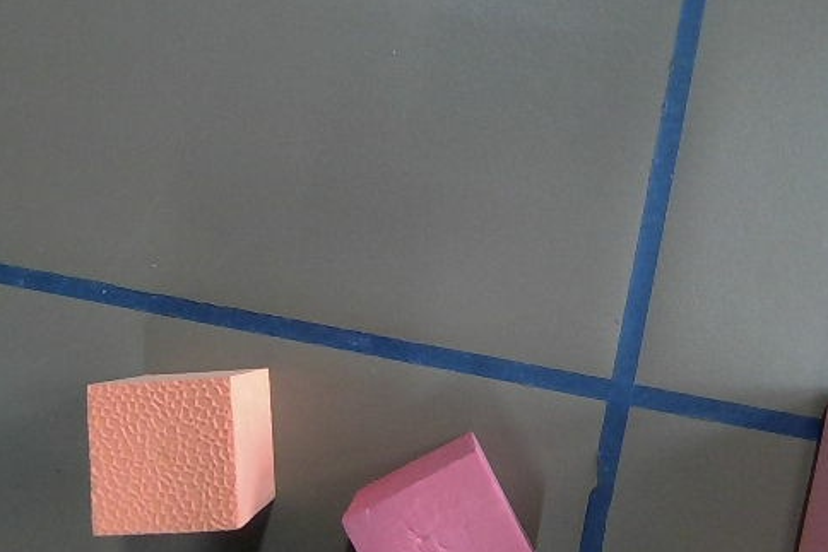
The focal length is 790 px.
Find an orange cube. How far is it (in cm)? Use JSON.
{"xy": [182, 462], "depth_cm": 31.1}
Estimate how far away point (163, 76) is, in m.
0.38
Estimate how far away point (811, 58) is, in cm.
35.3
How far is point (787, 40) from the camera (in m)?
0.35
